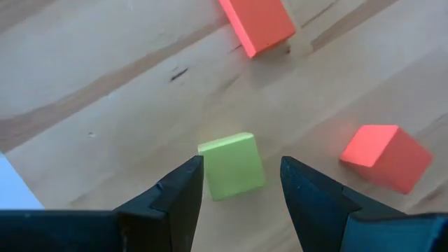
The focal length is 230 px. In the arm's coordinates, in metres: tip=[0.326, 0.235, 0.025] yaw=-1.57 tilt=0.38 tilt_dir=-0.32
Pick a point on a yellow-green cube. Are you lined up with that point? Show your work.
Yellow-green cube: at (231, 166)
Spot straight below the gripper: (242, 164)
Error right in the image ≈ -0.006 m
Error up in the image ≈ -0.001 m
Image right, in the arm's axes = (cos(yaw), sin(yaw)) = (cos(-1.57), sin(-1.57)) = (0.001, -1.000)
Image up, in the arm's axes = (-sin(yaw), cos(yaw)) = (1.000, 0.001)
Move = error right * image right + error up * image up = -0.006 * (0.001, -1.000) + (-0.001) * (1.000, 0.001) = (-0.001, 0.006) m
Target = tip + move = (0.326, 0.235) + (-0.001, 0.006) = (0.325, 0.241) m
Distance to move = sqrt((-0.001)^2 + 0.006^2) = 0.006 m
Lined up (within 0.02 m)? 0.006 < 0.02, so yes
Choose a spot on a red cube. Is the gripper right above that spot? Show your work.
Red cube: at (385, 155)
Spot straight below the gripper: (242, 164)
Error right in the image ≈ 0.084 m
Error up in the image ≈ 0.003 m
Image right, in the arm's axes = (cos(yaw), sin(yaw)) = (cos(-1.57), sin(-1.57)) = (0.001, -1.000)
Image up, in the arm's axes = (-sin(yaw), cos(yaw)) = (1.000, 0.001)
Move = error right * image right + error up * image up = 0.084 * (0.001, -1.000) + 0.003 * (1.000, 0.001) = (0.003, -0.084) m
Target = tip + move = (0.326, 0.235) + (0.003, -0.084) = (0.329, 0.151) m
Distance to move = sqrt(0.003^2 + (-0.084)^2) = 0.084 m
Lined up (within 0.02 m)? 0.084 >= 0.02, so no
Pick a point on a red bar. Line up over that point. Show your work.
Red bar: at (257, 25)
Spot straight below the gripper: (242, 164)
Error right in the image ≈ 0.011 m
Error up in the image ≈ 0.079 m
Image right, in the arm's axes = (cos(yaw), sin(yaw)) = (cos(-1.57), sin(-1.57)) = (0.001, -1.000)
Image up, in the arm's axes = (-sin(yaw), cos(yaw)) = (1.000, 0.001)
Move = error right * image right + error up * image up = 0.011 * (0.001, -1.000) + 0.079 * (1.000, 0.001) = (0.079, -0.011) m
Target = tip + move = (0.326, 0.235) + (0.079, -0.011) = (0.405, 0.224) m
Distance to move = sqrt(0.079^2 + (-0.011)^2) = 0.080 m
Lined up to begin with (within 0.02 m)? 0.080 >= 0.02, so no
